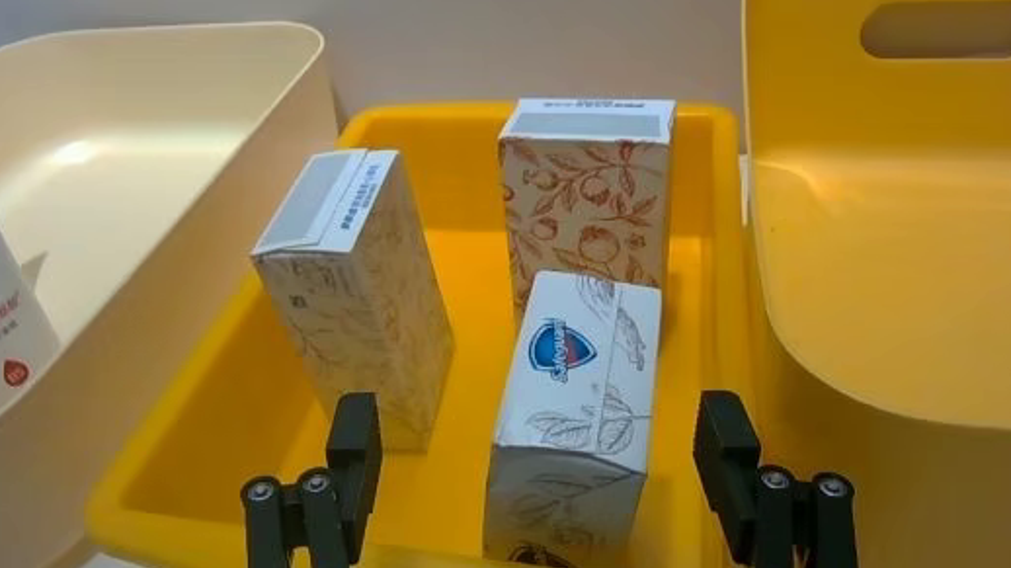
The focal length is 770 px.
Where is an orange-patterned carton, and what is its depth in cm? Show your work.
Position in the image: (582, 164)
Edge pixels: (507, 208), (667, 210)
Size in the image = √((667 − 507)² + (210 − 208)²) = 160 px
True size ≈ 6.0 cm
Distance from the camera = focal length × true size ÷ size in the image = 770 × 6.0 ÷ 160 = 28.9 cm
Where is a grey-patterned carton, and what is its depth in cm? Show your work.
Position in the image: (570, 457)
Edge pixels: (499, 411), (648, 432)
Size in the image = √((648 − 499)² + (432 − 411)²) = 150 px
True size ≈ 3.3 cm
Distance from the camera = focal length × true size ÷ size in the image = 770 × 3.3 ÷ 150 = 16.9 cm
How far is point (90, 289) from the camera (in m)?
0.416
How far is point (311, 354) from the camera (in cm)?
26.6
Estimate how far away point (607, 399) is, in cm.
17.6
